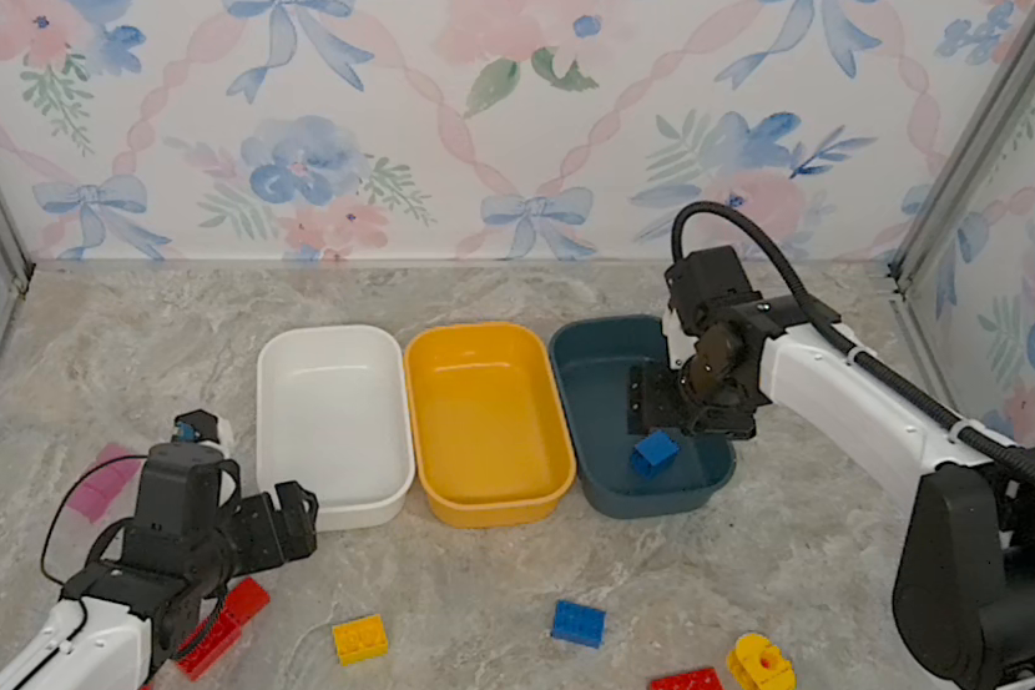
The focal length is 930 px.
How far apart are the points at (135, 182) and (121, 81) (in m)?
0.148
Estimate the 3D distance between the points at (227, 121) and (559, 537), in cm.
61.1
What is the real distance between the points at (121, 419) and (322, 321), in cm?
27.2
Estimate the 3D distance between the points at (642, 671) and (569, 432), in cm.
24.9
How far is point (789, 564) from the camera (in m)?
0.968
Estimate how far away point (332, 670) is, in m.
0.892
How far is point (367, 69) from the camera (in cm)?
104.7
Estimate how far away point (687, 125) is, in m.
1.108
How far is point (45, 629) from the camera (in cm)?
57.4
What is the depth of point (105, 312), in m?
1.184
